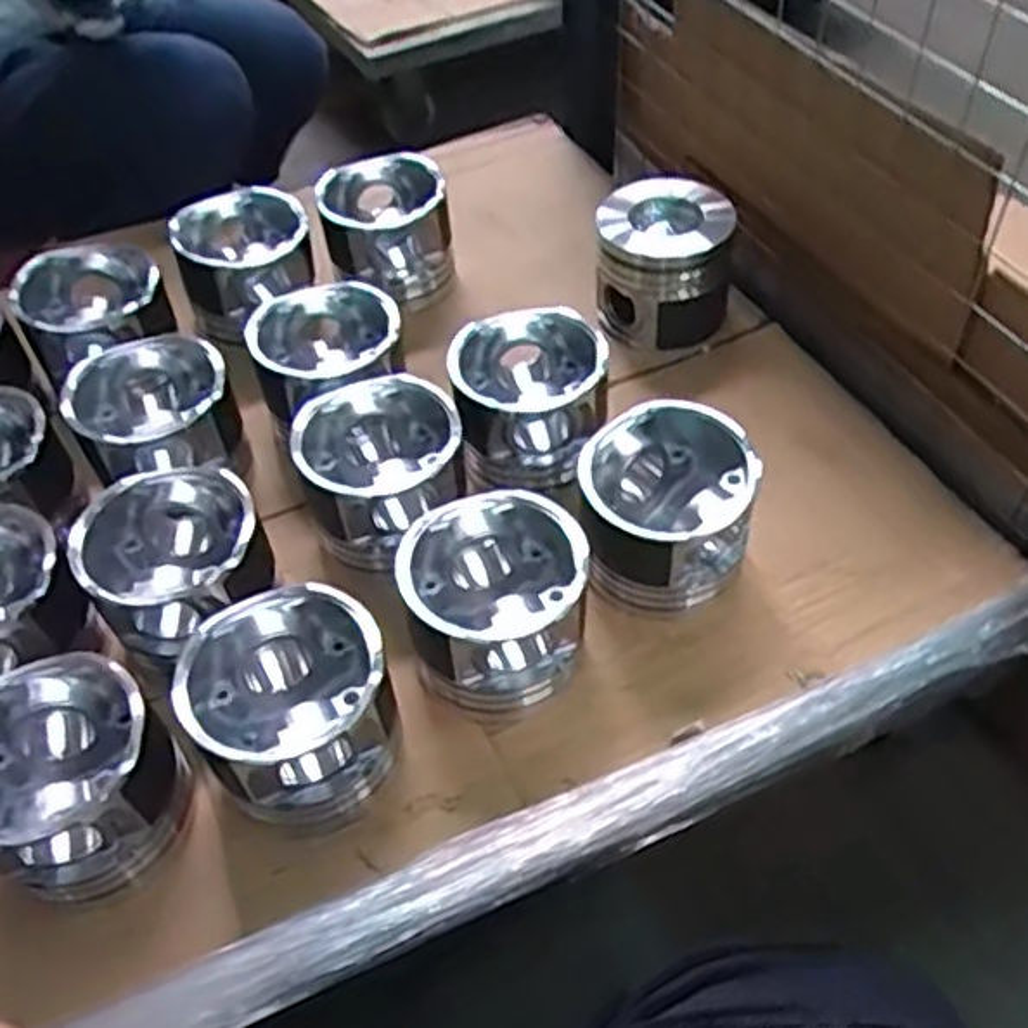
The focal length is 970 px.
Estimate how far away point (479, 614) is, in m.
0.567
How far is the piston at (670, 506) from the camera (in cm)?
65.1
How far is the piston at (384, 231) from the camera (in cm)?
88.5
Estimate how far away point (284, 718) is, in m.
0.514
